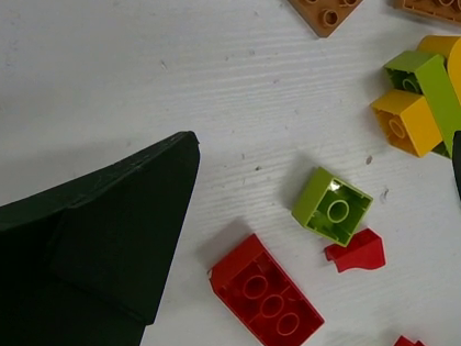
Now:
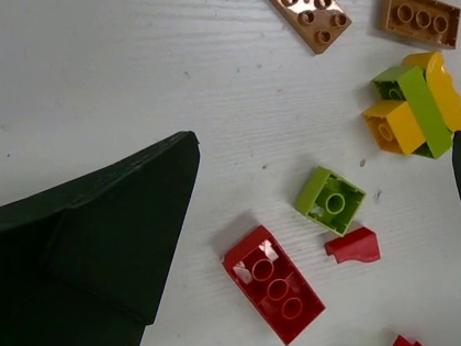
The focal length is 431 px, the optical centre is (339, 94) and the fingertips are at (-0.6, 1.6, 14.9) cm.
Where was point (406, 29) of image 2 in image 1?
[426, 7]
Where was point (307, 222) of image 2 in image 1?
[306, 230]
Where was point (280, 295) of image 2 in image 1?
[274, 312]
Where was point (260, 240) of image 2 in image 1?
[253, 253]
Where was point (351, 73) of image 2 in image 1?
[360, 58]
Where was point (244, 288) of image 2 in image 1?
[233, 307]
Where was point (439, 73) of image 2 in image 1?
out of view
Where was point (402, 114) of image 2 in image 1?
[417, 111]
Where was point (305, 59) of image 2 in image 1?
[307, 44]
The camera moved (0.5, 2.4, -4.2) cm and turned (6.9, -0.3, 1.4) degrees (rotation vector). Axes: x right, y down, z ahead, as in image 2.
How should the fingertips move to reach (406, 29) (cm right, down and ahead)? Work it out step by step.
Same point in image 1: (426, 7)
Lens distortion: small
Corrected for the turn = (426, 7) rotated by (-6.9, 0.3, -1.4) degrees = (425, 58)
Parallax in y = 58 - 29 = 29 px
Pixels from centre = 58 - 94 = -36 px
Depth = (focal length · move down - pixels from centre · move ahead) / parallax = (431 · 2.4 - (-36) · (-4.2)) / 29 = (1034.4 - 151.2) / 29 = 883.2 / 29 = 30.5 cm
Right of the camera = (x - centre x) · depth / focal length = (406 - 339) · 30.5 / 431 = 4.7 cm
Down from the camera = (y - centre y) · depth / focal length = (29 - 94) · 30.5 / 431 = -4.6 cm
From the fingertips = (right, down, depth) - fingertips = (4.7, -4.6, 30.5) - (-0.6, 1.6, 14.9) = (5.3, -6.2, 15.6) cm
Is that point where the fingertips would close? no
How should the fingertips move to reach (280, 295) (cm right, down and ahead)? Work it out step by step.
Same point in image 1: (274, 312)
Lens distortion: small
Corrected for the turn = (274, 312) rotated by (-6.9, 0.3, -1.4) degrees = (278, 383)
Parallax in y = 383 - 295 = 88 px
Pixels from centre = 383 - 94 = 289 px
Depth = (focal length · move down - pixels from centre · move ahead) / parallax = (431 · 2.4 - 289 · (-4.2)) / 88 = (1034.4 - (-1213.8)) / 88 = 2248.2 / 88 = 25.5 cm
Right of the camera = (x - centre x) · depth / focal length = (280 - 339) · 25.5 / 431 = -3.5 cm
Down from the camera = (y - centre y) · depth / focal length = (295 - 94) · 25.5 / 431 = 11.9 cm
From the fingertips = (right, down, depth) - fingertips = (-3.5, 11.9, 25.5) - (-0.6, 1.6, 14.9) = (-2.9, 10.3, 10.6) cm
Is that point where the fingertips would close? no
